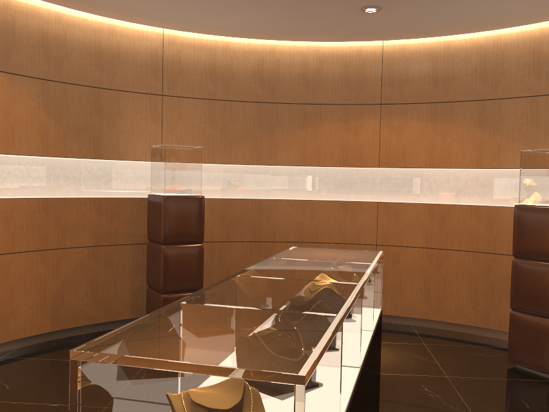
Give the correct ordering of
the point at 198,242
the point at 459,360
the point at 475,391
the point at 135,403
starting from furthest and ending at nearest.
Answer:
1. the point at 198,242
2. the point at 459,360
3. the point at 475,391
4. the point at 135,403

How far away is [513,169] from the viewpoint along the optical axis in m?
6.04

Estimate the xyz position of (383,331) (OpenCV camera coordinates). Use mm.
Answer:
(1223, 1416, 6421)

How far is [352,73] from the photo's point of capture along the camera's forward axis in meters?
6.79

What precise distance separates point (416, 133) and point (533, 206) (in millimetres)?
1871

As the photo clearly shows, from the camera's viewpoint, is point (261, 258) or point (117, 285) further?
point (261, 258)

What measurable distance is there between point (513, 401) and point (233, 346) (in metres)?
3.70

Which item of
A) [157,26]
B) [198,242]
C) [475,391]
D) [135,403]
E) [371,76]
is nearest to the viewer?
[135,403]

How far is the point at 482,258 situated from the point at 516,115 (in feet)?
5.16

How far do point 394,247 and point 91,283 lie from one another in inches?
136

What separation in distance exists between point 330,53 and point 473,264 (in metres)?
2.94

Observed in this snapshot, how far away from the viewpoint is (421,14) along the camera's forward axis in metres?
5.56

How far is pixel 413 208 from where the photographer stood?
21.8 feet

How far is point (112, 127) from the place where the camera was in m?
6.12

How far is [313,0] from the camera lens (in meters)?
5.22

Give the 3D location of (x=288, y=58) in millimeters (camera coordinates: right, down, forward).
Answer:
(165, -1751, 6828)

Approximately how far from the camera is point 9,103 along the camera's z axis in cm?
529

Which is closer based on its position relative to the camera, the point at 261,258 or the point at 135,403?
the point at 135,403

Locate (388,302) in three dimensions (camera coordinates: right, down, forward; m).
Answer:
(1.36, 1.14, 6.78)

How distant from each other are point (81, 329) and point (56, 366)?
106 cm

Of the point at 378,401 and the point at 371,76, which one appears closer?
the point at 378,401

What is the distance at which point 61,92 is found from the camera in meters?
5.71

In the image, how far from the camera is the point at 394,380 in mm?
4815
